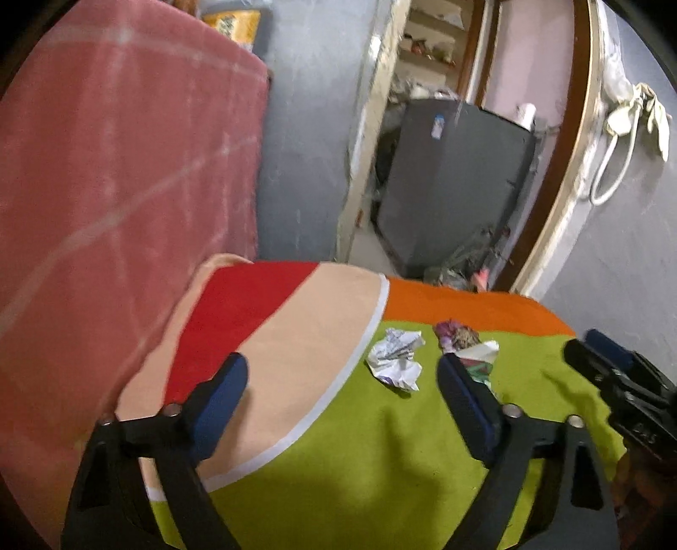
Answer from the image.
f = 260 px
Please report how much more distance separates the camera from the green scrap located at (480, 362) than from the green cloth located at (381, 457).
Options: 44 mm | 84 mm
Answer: 44 mm
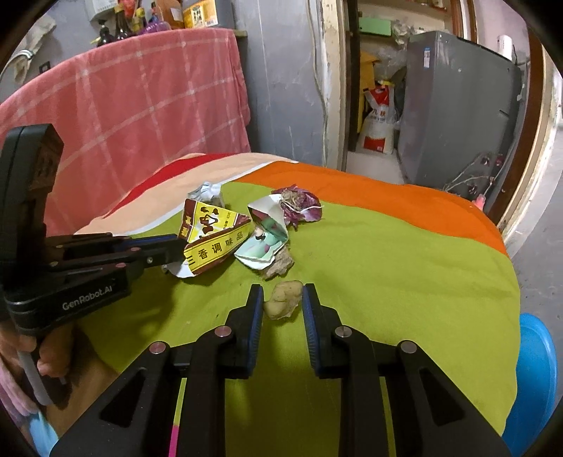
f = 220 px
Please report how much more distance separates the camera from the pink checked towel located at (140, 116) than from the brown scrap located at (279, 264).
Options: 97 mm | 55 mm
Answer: 97 mm
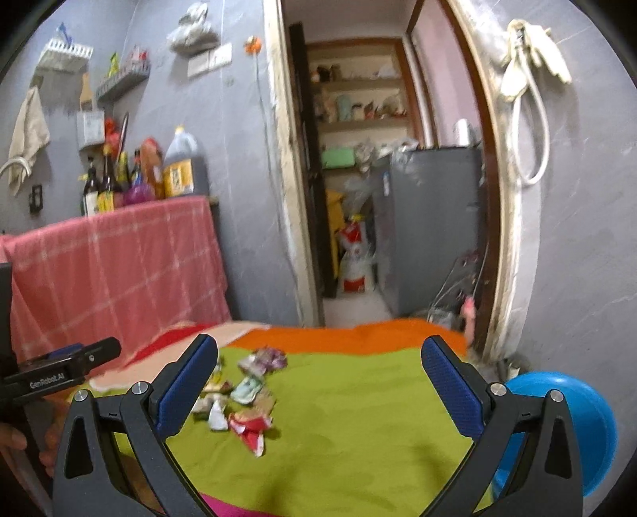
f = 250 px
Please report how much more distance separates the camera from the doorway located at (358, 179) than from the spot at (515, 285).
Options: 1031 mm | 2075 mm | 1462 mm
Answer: 1031 mm
